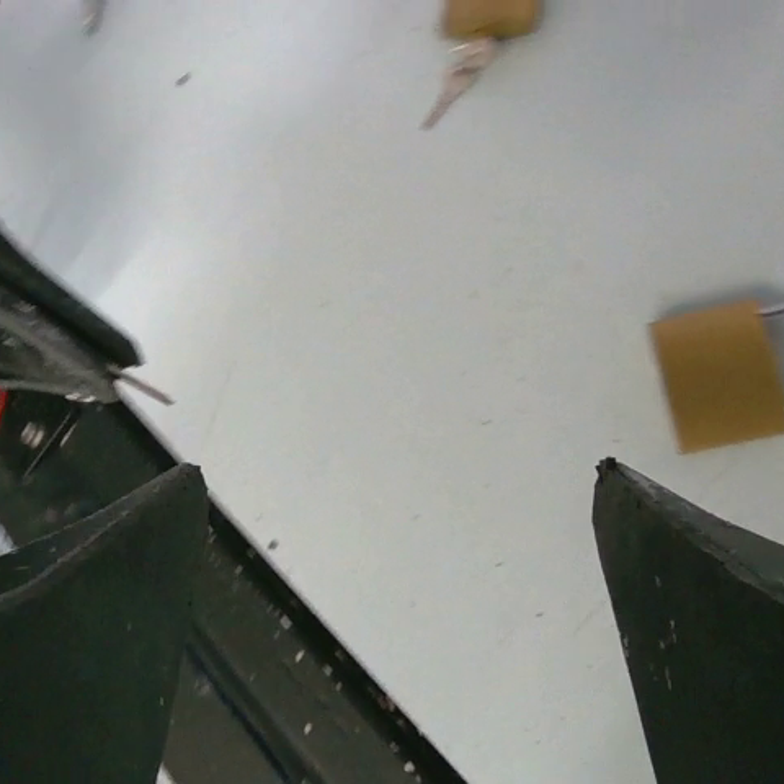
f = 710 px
Q1. To tap the key at <476, 53> on the edge nearest to the gripper, which edge should the gripper aim for, left or right as seen by the camera?
A1. left

Q2. Which way should the wrist camera pan, left or right, to bring the padlock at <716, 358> to the middle of the image?
A2. right

Q3. Between saying the padlock is on the photo's right and saying it is on the photo's left, which is the mistake, the first or the second?
A3. the second

